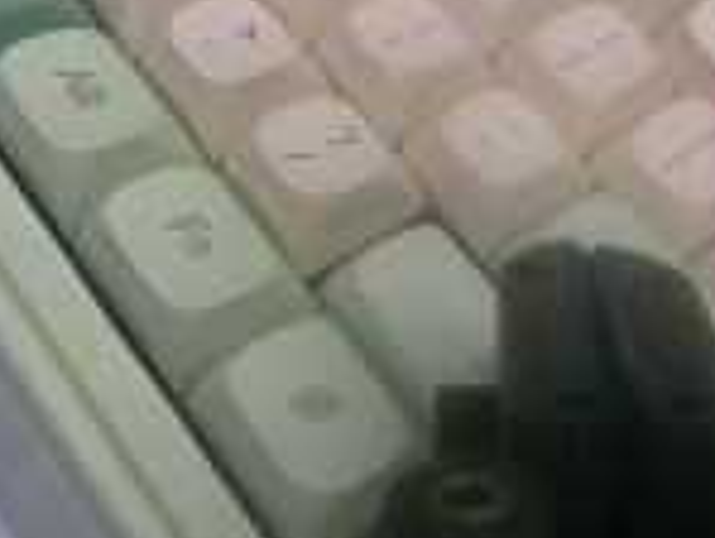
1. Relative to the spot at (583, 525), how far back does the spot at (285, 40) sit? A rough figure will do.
5cm
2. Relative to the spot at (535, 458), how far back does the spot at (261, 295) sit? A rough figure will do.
4cm
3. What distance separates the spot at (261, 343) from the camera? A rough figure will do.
11cm
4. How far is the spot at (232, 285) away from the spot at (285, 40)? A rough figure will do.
3cm
